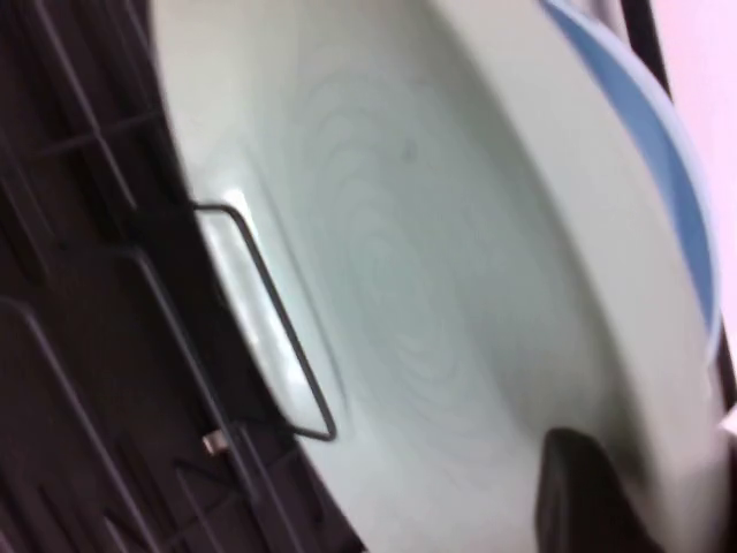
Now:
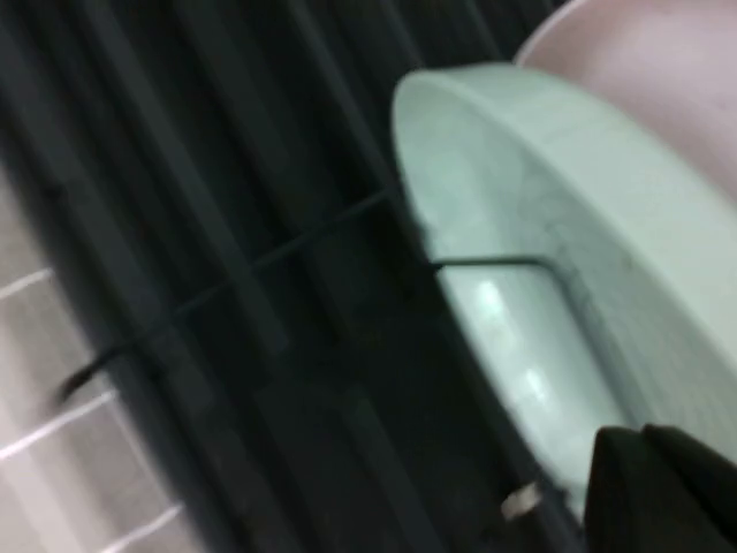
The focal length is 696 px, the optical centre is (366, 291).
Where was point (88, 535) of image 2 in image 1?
out of view
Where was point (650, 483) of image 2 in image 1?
on the gripper
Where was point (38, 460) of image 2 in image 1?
out of view
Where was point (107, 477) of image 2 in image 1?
out of view
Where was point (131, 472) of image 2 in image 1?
out of view
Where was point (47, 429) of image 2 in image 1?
out of view
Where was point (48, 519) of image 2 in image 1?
out of view
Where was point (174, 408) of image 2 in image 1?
out of view
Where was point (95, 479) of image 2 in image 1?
out of view
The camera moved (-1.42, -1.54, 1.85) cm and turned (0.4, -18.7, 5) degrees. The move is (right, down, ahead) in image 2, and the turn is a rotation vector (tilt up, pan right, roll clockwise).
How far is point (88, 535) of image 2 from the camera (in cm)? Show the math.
Same point in image 1: out of view, so can't triangulate
Depth by eye ~ 25.0 cm
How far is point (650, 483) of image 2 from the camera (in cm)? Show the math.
Same point in image 1: it moves with the camera, so can't triangulate
Depth by eye ~ 9.5 cm
